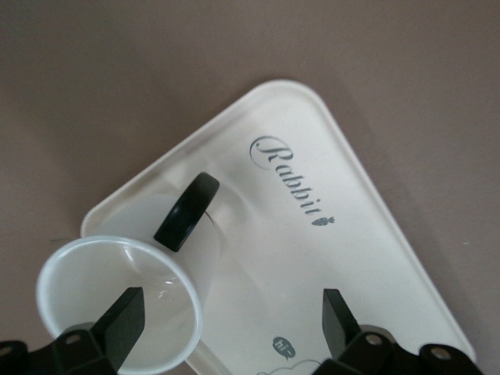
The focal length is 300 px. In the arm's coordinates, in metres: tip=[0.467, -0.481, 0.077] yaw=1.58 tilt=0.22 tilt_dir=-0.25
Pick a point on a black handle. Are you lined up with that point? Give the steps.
Black handle: pixel (184, 215)
Where the gripper would land: (245, 236)
Offset right in the picture: about -0.027 m
Offset up in the picture: about 0.047 m
Picture right, in the arm's axes = (cos(yaw), sin(yaw)) = (cos(1.58), sin(1.58)) = (-0.009, 1.000)
Picture up, in the arm's axes = (-sin(yaw), cos(yaw)) = (-1.000, -0.009)
Move = offset right * picture right + offset up * picture up = -0.027 * (-0.009, 1.000) + 0.047 * (-1.000, -0.009) = (-0.047, -0.027) m
New position = tip + move = (0.467, -0.481) + (-0.047, -0.027) = (0.420, -0.508) m
Distance to move = sqrt((-0.047)^2 + (-0.027)^2) = 0.054 m
Lined up (within 0.02 m)? 0.054 >= 0.02, so no
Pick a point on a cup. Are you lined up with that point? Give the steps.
Cup: pixel (89, 273)
Where the gripper would land: (245, 236)
Offset right in the picture: about -0.100 m
Offset up in the picture: about -0.001 m
Picture right, in the arm's axes = (cos(yaw), sin(yaw)) = (cos(1.58), sin(1.58)) = (-0.009, 1.000)
Picture up, in the arm's axes = (-sin(yaw), cos(yaw)) = (-1.000, -0.009)
Move = offset right * picture right + offset up * picture up = -0.100 * (-0.009, 1.000) + (-0.001) * (-1.000, -0.009) = (0.002, -0.100) m
New position = tip + move = (0.467, -0.481) + (0.002, -0.100) = (0.469, -0.581) m
Distance to move = sqrt(0.002^2 + (-0.100)^2) = 0.100 m
Lined up (within 0.02 m)? 0.100 >= 0.02, so no
